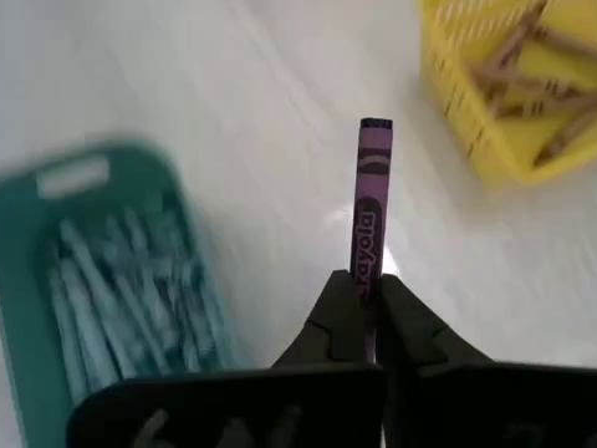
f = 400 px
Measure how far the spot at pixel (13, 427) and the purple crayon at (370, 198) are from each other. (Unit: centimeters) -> ~24.1 cm
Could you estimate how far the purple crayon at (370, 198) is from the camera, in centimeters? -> I'd say 9.4 cm.
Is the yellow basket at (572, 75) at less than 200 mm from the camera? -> nope
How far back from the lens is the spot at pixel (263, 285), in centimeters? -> 23.3 cm, roughly.
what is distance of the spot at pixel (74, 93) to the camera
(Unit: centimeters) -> Its depth is about 27.4 cm.
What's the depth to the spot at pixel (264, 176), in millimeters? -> Estimated at 252 mm.
